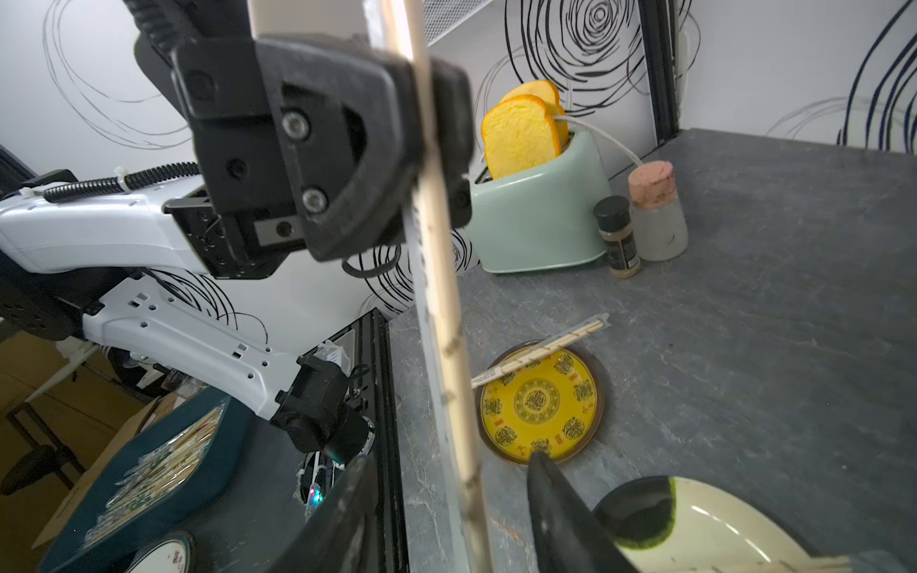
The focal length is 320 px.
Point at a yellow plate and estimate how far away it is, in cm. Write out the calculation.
Pixel: (539, 407)
Edge pixels: (520, 368), (563, 459)
Apparent size = √((563 − 520)² + (459 − 368)²) = 101 px
Real size ≈ 11.4 cm
Distance from the camera = focal length × real size / apparent size = 320 × 11.4 / 101 = 36.1 cm
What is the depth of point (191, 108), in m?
0.10
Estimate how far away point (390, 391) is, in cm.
53.8
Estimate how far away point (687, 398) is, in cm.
30.9
